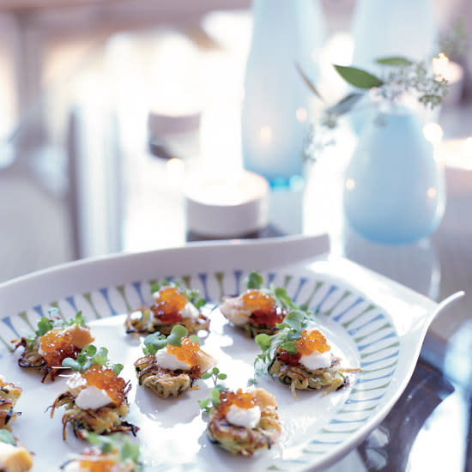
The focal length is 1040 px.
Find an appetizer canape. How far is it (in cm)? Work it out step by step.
Pixel: (301, 357)
Edge pixels: (261, 334), (345, 386)
Size in pixels = √((345 - 261)² + (386 - 334)²) = 99 px
Physical size ≈ 5.5 cm
Distance = focal length · physical size / size in pixels = 1040 · 5.5 / 99 = 57.8 cm
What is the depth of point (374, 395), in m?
0.561
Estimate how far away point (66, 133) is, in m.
0.921
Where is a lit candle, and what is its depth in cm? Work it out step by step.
Pixel: (226, 204)
Edge pixels: (186, 210), (267, 198)
Size in pixels = √((267 - 186)² + (210 - 198)²) = 82 px
Physical size ≈ 5.7 cm
Distance = focal length · physical size / size in pixels = 1040 · 5.7 / 82 = 72.3 cm
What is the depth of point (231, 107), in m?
0.981
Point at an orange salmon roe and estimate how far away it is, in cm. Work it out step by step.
Pixel: (106, 383)
Edge pixels: (88, 369), (124, 396)
Size in pixels = √((124 - 88)² + (396 - 369)²) = 45 px
Physical size ≈ 2.3 cm
Distance = focal length · physical size / size in pixels = 1040 · 2.3 / 45 = 53.2 cm
